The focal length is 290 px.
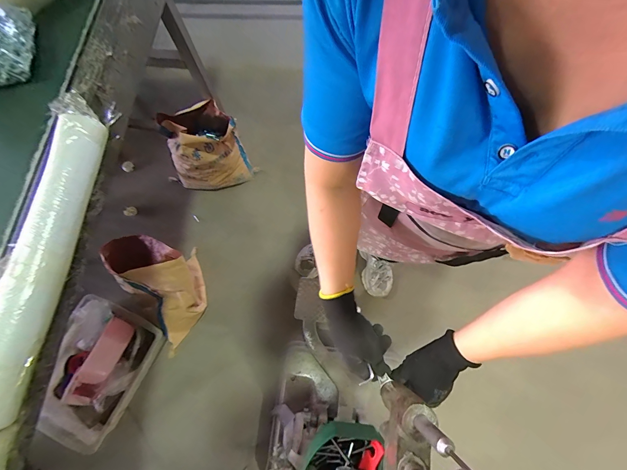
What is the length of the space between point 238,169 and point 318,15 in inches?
46.10

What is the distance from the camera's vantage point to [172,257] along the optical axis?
3.382 feet

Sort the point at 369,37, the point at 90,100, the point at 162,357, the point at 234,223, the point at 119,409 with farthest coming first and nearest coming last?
1. the point at 234,223
2. the point at 162,357
3. the point at 119,409
4. the point at 90,100
5. the point at 369,37

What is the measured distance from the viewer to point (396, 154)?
253 mm

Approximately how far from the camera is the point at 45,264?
0.435 m

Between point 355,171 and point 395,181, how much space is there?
0.233 feet

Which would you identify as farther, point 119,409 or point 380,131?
point 119,409

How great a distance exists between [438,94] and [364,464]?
0.436 metres

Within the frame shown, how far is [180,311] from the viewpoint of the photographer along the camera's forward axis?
1.203 metres

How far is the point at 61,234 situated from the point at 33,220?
3.9 cm

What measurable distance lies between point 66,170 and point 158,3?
48.7 centimetres

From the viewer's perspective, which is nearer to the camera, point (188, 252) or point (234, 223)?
point (188, 252)

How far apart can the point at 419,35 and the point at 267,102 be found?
1799mm

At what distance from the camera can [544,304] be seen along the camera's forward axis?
30.6 cm

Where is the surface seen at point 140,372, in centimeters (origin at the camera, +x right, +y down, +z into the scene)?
(-66.0, 52.5, 111.7)

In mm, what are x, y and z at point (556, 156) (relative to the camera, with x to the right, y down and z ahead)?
(150, -48, 181)

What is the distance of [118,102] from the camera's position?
586 mm

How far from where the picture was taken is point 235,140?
1196 millimetres

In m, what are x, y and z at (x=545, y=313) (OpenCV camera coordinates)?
(0.242, 0.082, 0.306)

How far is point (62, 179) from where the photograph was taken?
473mm

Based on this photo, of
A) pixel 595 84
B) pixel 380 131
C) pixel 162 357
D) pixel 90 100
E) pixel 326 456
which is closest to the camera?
pixel 595 84

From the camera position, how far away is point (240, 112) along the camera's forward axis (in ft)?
5.171

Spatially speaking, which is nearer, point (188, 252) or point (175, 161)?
point (175, 161)
